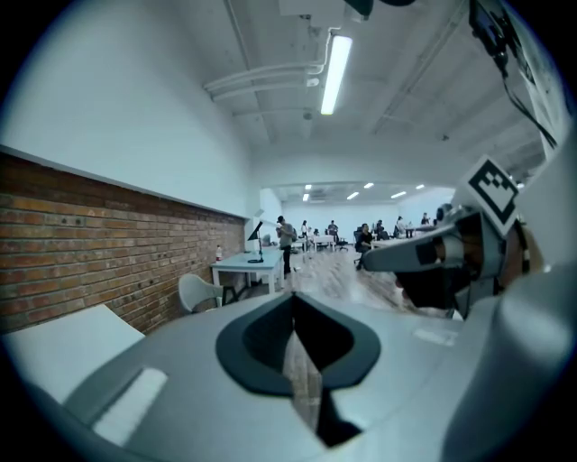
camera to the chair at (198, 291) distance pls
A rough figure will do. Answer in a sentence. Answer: Its depth is about 1.0 m.
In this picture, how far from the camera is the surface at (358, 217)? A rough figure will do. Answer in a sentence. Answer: The depth is 5.4 m.
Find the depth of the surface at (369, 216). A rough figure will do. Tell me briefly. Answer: 5.4 m.
